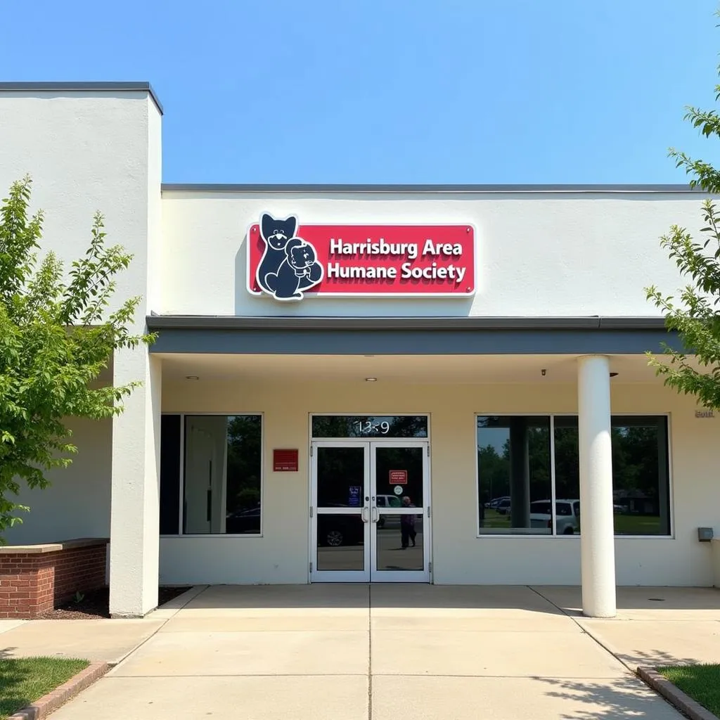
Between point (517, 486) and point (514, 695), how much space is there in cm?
721

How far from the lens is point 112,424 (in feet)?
39.0

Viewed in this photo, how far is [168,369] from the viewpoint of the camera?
13.2 meters

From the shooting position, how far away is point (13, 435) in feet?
22.6

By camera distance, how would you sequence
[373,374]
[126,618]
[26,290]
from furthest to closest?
[373,374] > [126,618] > [26,290]

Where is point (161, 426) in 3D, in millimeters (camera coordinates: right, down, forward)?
(-3330, 1114, 14586)

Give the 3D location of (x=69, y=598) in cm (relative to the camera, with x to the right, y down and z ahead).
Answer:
(-408, 335, 1220)

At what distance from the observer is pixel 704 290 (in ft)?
25.5

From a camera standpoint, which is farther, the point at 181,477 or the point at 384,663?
the point at 181,477

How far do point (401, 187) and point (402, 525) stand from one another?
5.72 metres

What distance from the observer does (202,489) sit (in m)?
14.8

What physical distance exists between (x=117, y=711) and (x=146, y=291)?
19.2ft

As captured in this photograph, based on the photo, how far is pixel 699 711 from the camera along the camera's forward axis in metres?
6.98

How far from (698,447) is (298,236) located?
7.73 m

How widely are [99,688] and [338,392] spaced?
25.0ft

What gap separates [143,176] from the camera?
463 inches

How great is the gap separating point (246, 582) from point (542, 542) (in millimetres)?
4968

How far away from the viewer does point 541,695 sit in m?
7.71

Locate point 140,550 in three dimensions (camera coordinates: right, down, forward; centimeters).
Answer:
(-285, 248, 1129)

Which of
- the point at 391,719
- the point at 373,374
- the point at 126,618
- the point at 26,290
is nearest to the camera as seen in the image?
the point at 391,719

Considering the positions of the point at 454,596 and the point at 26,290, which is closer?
the point at 26,290

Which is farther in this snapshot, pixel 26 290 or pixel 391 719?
pixel 26 290

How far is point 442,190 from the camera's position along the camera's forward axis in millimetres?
12297
